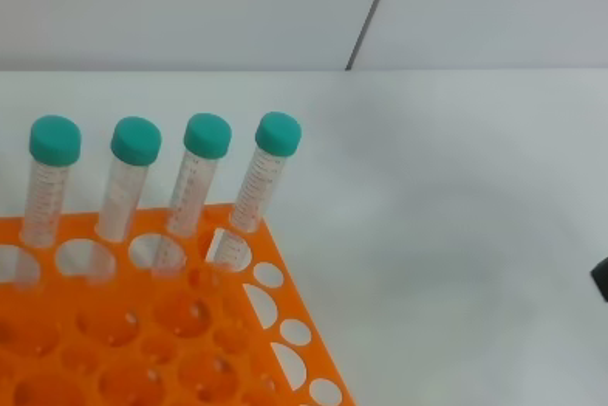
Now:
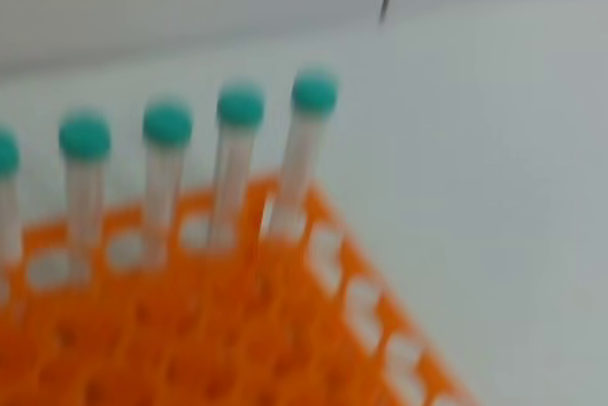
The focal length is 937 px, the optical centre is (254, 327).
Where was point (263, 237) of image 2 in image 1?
[208, 265]
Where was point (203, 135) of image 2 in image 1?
[168, 157]
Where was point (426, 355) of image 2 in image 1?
[343, 403]
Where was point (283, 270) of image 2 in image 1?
[224, 300]
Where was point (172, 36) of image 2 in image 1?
[148, 57]
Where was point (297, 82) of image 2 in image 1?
[263, 122]
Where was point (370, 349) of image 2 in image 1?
[293, 389]
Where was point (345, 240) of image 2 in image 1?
[284, 282]
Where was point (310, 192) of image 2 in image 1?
[259, 229]
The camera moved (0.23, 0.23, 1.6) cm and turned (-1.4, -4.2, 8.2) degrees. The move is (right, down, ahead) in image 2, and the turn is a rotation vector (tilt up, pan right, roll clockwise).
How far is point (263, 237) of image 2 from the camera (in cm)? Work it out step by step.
Match in image 1: (208, 265)
Lens distortion: small
Corrected for the turn = (208, 265) rotated by (1.4, 4.2, -8.2) degrees = (266, 244)
Parallax in y = 244 - 237 = 7 px, too small to triangulate
Depth by eye: about 47.2 cm
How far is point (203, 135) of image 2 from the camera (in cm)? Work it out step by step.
Match in image 1: (168, 157)
Lens distortion: small
Corrected for the turn = (168, 157) rotated by (1.4, 4.2, -8.2) degrees = (212, 143)
Parallax in x = 212 - 203 = 9 px, too small to triangulate
Depth by eye: about 56.8 cm
